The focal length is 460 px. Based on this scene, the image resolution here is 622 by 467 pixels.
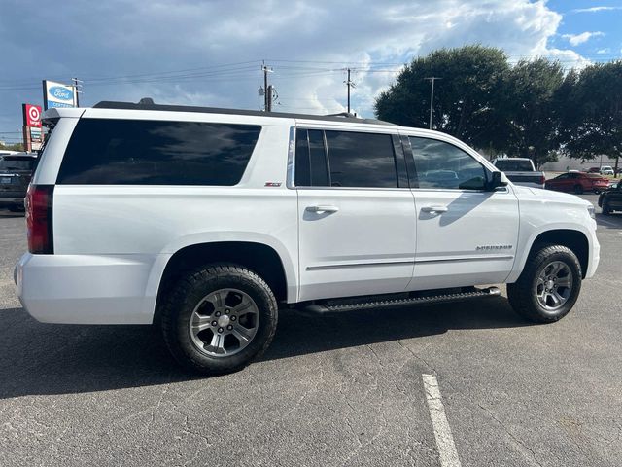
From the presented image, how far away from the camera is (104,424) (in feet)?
9.37

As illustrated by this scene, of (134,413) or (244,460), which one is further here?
(134,413)

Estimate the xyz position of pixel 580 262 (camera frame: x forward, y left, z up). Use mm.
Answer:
(5059, -2994, -318)

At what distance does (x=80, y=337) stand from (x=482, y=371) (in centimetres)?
361

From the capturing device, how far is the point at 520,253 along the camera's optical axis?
4551 millimetres

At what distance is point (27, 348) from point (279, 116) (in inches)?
118

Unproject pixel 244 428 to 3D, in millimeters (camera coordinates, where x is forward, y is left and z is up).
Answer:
(2836, 414, -1213)

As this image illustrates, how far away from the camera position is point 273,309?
3613 millimetres

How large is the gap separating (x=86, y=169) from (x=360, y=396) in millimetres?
2490

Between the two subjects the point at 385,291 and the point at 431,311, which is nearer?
the point at 385,291

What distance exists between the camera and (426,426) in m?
2.87

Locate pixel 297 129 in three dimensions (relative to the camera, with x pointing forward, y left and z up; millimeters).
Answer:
(3787, 109, 860)

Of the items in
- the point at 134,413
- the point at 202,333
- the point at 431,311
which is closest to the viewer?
the point at 134,413

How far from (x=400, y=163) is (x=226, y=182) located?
5.31 feet

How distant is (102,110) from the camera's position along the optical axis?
3268 millimetres

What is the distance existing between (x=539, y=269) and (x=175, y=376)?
143 inches

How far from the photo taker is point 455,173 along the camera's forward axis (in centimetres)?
439

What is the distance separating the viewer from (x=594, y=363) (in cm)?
384

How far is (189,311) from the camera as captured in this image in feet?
11.0

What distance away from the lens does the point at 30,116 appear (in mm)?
36906

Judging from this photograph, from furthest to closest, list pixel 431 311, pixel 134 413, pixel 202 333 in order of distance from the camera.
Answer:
1. pixel 431 311
2. pixel 202 333
3. pixel 134 413

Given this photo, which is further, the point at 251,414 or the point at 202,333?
the point at 202,333

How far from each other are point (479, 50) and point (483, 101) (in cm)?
441
